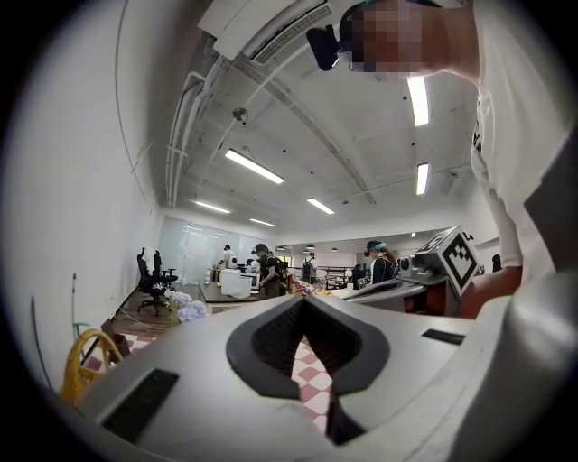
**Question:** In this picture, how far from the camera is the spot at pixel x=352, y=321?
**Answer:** ~2.4 inches

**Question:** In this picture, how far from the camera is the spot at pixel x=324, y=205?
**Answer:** ~146.2 inches

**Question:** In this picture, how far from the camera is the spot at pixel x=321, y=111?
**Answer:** ~67.8 inches

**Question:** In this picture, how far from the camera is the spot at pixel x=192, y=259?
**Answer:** ~155.0 inches

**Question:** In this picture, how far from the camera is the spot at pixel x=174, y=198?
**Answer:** ~120.9 inches

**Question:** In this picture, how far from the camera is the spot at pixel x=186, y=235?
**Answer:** ~155.5 inches

